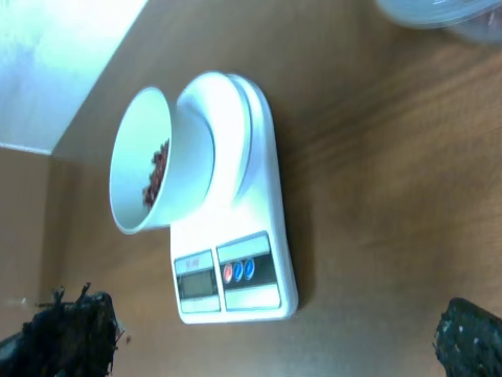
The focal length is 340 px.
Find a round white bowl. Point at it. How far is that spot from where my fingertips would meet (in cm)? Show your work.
Where the fingertips would meet: pixel (281, 312), depth: about 9.5 cm
Round white bowl: pixel (156, 122), depth: about 32.6 cm
Forward = object depth - fingertip depth = 32.6 - 9.5 = 23.1 cm
Right of the fingertips: about -12.1 cm
Down from the fingertips: about -9.8 cm
Total distance = sqrt(forward^2 + right^2 + down^2) = sqrt(23.1^2 + (-12.1)^2 + (-9.8)^2) = 27.9 cm
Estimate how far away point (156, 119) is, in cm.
32.4
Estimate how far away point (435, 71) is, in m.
0.199
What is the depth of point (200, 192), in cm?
27.6
